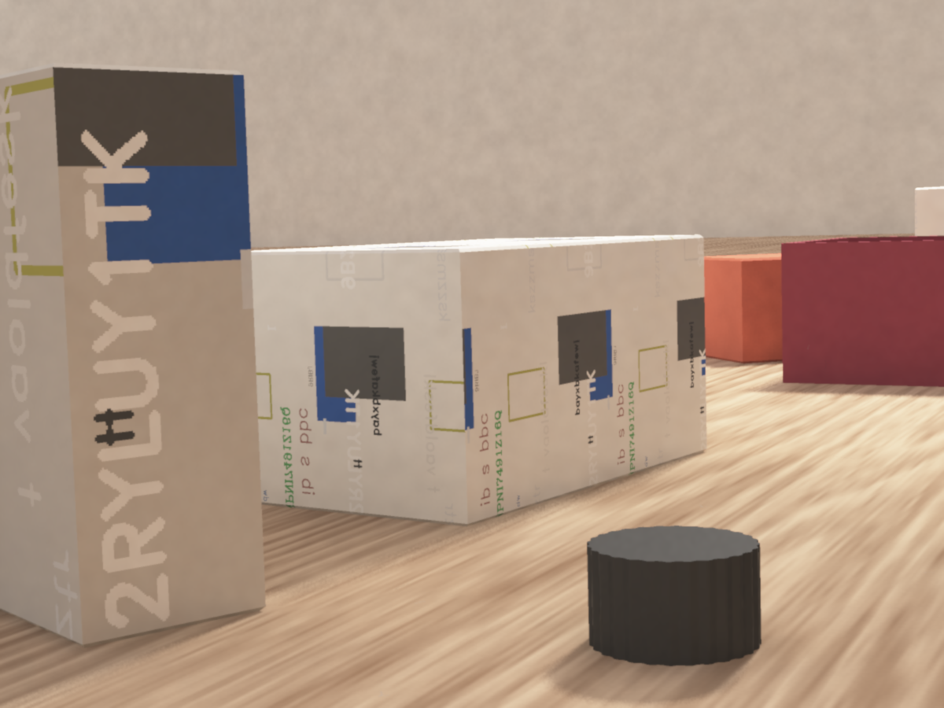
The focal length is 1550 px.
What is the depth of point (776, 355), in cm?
71.5
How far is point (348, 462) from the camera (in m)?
0.371
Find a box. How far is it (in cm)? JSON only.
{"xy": [474, 371], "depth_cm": 35.3}
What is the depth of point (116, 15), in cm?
493.1
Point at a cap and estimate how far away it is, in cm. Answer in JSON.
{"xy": [674, 595], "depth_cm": 23.9}
